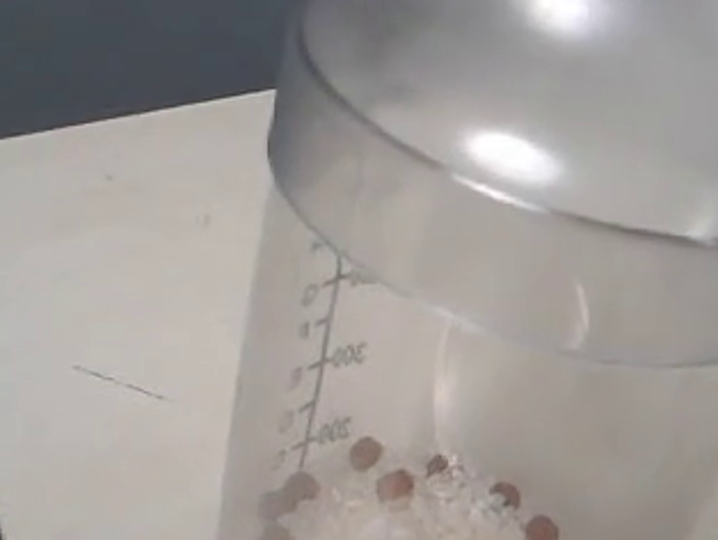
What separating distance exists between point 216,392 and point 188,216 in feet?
0.340

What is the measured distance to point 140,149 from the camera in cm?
46.6

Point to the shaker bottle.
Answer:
(513, 392)

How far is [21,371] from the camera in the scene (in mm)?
338

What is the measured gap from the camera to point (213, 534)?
0.299 m

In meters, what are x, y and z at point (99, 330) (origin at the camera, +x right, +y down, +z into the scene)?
(-0.081, 0.019, 0.362)

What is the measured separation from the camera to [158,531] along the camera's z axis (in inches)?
11.62

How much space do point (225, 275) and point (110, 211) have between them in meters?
0.054

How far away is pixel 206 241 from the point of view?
1.368 feet

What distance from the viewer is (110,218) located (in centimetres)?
41.8

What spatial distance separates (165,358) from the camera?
0.356 meters

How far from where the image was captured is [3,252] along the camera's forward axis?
0.387m

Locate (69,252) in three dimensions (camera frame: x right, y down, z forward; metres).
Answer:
(-0.098, -0.006, 0.395)
